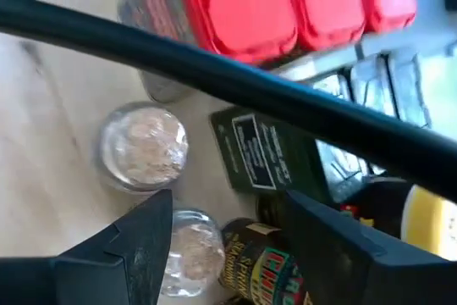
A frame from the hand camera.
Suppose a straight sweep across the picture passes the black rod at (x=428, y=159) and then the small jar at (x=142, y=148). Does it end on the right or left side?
Left
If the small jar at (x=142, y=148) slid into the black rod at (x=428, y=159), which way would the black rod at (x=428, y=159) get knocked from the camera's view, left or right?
Right
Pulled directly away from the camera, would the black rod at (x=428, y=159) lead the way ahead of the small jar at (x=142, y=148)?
No
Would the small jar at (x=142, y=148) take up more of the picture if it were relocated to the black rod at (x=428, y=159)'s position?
Yes
